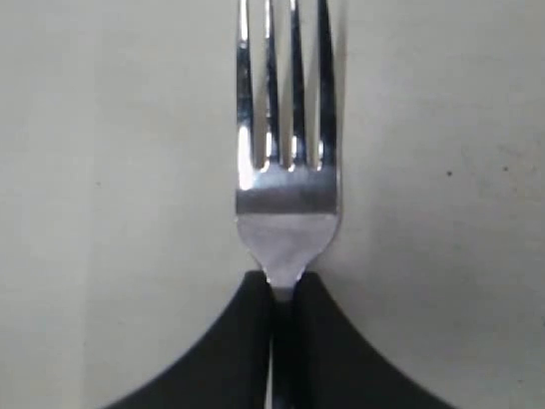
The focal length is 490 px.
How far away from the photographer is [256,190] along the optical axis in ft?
0.40

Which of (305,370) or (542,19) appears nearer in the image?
(305,370)

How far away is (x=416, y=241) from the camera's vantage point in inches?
4.66

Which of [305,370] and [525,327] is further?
[525,327]

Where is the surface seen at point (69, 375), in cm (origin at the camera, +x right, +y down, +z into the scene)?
(-5.8, 4.9, 14.4)

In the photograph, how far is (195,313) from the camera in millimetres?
134

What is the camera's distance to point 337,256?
0.12m

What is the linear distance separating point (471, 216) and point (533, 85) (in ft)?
0.11

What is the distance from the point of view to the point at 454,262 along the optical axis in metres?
0.12

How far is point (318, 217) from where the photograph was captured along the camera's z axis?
0.12 meters

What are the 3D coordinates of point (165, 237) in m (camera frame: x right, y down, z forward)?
(-0.029, 0.009, 0.135)

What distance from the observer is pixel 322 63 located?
0.12m

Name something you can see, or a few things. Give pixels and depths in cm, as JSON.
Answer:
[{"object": "shiny steel fork", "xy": [286, 165], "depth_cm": 12.2}, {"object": "pale table", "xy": [69, 165], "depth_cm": 14.2}]

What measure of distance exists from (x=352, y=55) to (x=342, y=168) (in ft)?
0.09

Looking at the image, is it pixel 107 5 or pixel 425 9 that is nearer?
pixel 425 9

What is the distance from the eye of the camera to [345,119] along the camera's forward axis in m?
0.12

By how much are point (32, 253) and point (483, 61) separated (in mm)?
132

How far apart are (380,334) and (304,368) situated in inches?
1.94
